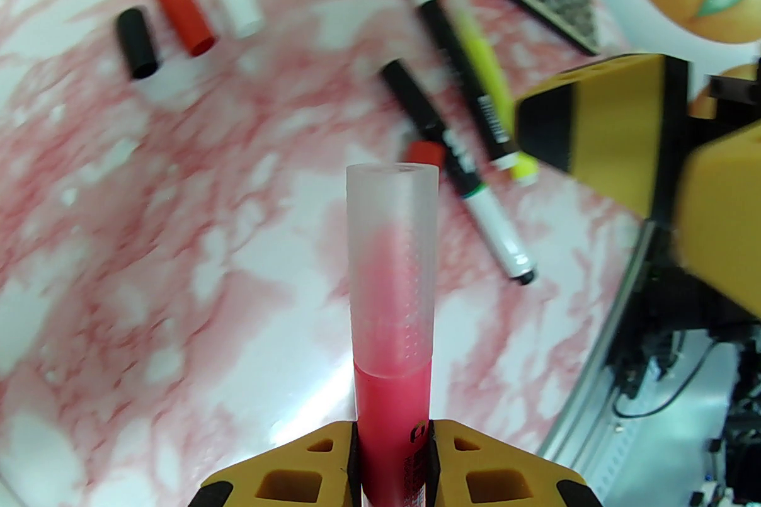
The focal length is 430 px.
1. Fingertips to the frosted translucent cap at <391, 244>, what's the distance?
approx 50 millimetres
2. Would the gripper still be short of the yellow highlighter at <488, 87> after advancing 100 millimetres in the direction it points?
Yes
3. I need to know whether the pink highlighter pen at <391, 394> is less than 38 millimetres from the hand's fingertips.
Yes
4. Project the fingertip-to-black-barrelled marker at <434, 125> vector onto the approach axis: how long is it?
I'd say 151 millimetres.
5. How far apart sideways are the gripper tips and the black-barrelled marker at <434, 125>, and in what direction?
About 34 millimetres to the right.
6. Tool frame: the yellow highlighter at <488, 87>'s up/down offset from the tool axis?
Shift 46 millimetres up to line up.
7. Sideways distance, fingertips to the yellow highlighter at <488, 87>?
Roughly 74 millimetres to the right for the yellow highlighter at <488, 87>.
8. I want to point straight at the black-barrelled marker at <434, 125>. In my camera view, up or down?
Up, toward the black-barrelled marker at <434, 125>.
